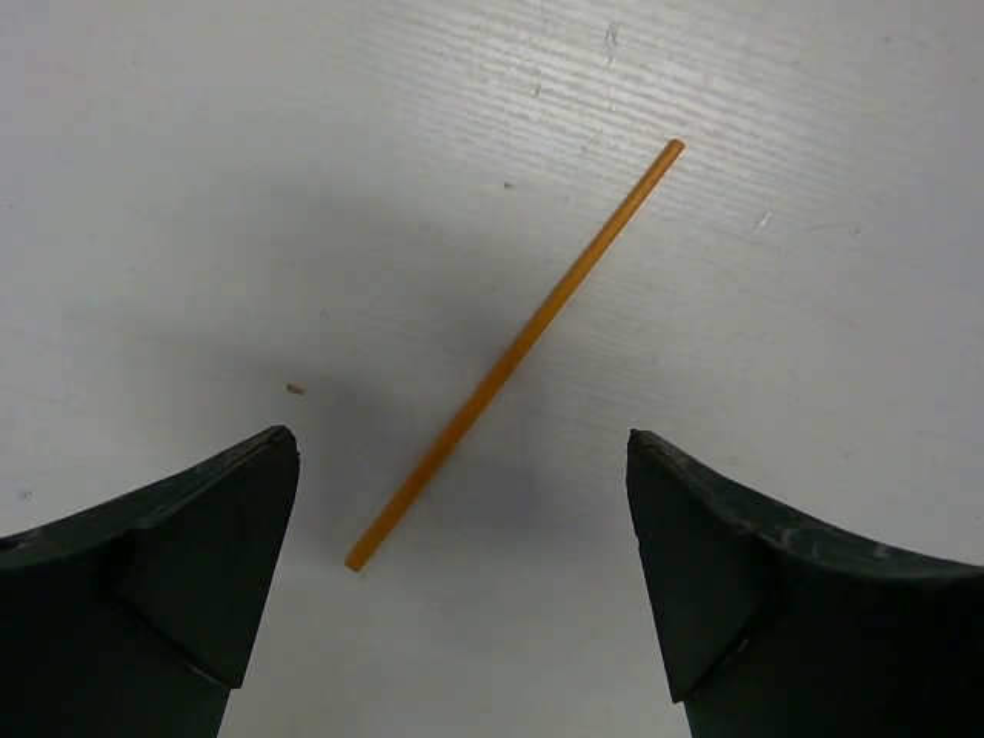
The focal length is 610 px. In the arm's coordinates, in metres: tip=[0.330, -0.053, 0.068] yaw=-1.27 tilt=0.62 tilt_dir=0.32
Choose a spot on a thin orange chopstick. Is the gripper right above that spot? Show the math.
Thin orange chopstick: pixel (486, 391)
Where the gripper would land: (468, 376)
Error right in the image: about 0.006 m
Error up in the image: about -0.006 m
Image right, in the arm's axes = (cos(yaw), sin(yaw)) = (cos(-1.27), sin(-1.27)) = (0.296, -0.955)
Image up, in the arm's axes = (-sin(yaw), cos(yaw)) = (0.955, 0.296)
Move = error right * image right + error up * image up = 0.006 * (0.296, -0.955) + (-0.006) * (0.955, 0.296) = (-0.004, -0.008) m
Target = tip + move = (0.330, -0.053) + (-0.004, -0.008) = (0.326, -0.061) m
Distance to move = sqrt((-0.004)^2 + (-0.008)^2) = 0.009 m
Lined up (within 0.02 m)? 0.009 < 0.02, so yes
